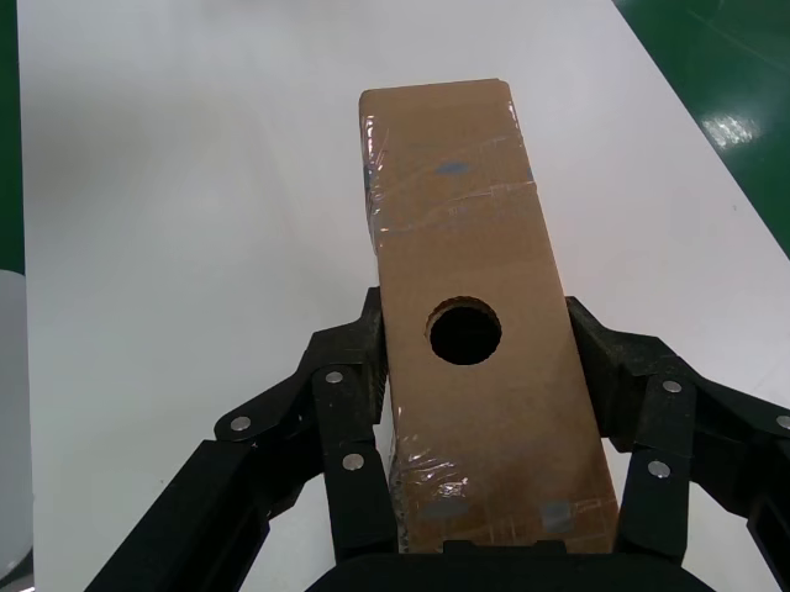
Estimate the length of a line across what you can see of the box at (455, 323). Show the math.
Actual span ~ 4.9 cm
Edges: (385, 330), (566, 313)
Span in pixels = sqrt((566 - 385)**2 + (330 - 313)**2) = 182 px
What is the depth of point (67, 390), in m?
0.367
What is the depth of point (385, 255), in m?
0.152
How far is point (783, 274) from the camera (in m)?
0.440
